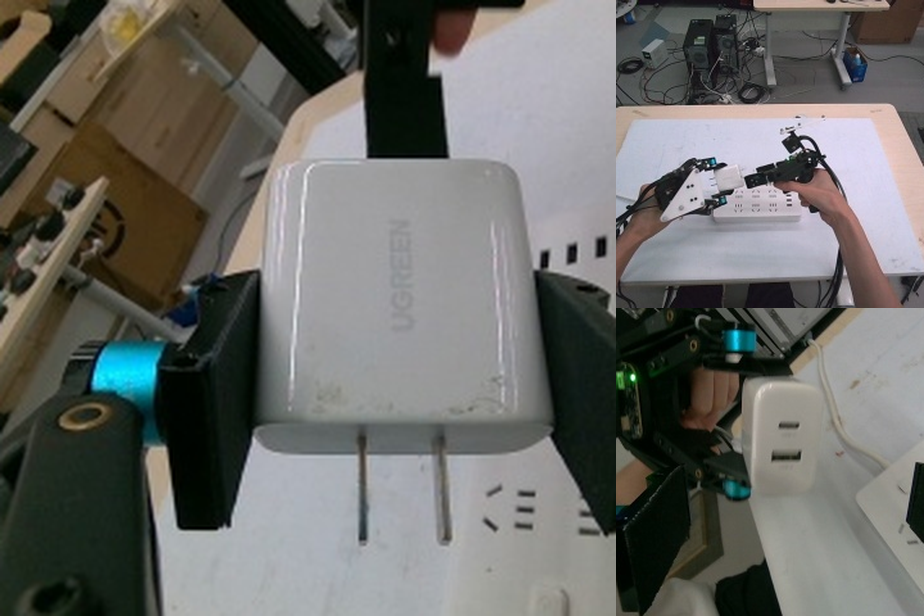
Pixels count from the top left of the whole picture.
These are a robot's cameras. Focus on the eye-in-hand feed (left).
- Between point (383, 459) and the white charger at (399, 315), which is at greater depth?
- That would be point (383, 459).
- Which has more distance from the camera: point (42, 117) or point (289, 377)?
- Point (42, 117) sits farther back.
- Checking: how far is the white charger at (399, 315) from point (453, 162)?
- 39 millimeters
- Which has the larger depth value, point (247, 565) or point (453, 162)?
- Point (247, 565) is more distant.
